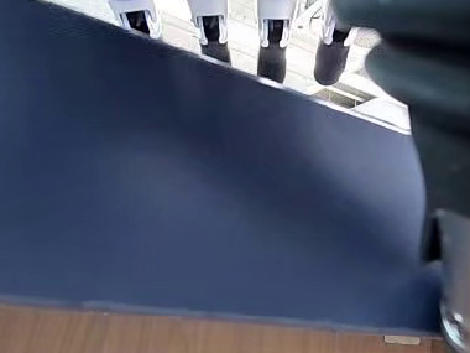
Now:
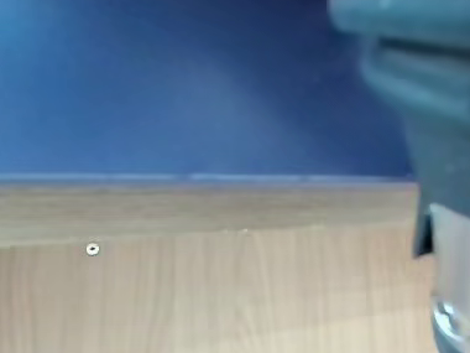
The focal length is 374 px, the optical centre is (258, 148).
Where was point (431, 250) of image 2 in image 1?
on the gripper
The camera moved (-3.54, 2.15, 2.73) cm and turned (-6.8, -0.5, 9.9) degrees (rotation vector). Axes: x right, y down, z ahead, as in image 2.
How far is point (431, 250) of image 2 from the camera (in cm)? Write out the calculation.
In image 1: it moves with the camera, so can't triangulate
Estimated depth ≈ 8.5 cm
